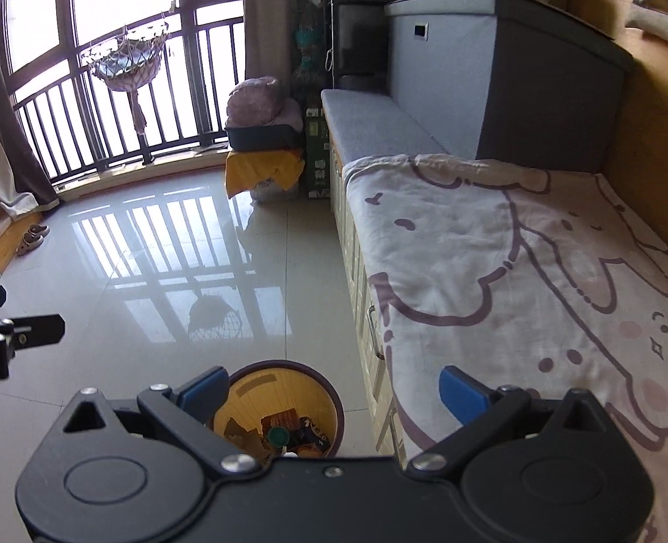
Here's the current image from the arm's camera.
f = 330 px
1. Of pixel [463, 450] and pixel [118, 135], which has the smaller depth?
pixel [463, 450]
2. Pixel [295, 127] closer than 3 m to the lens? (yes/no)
yes
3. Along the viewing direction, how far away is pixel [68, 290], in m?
1.13
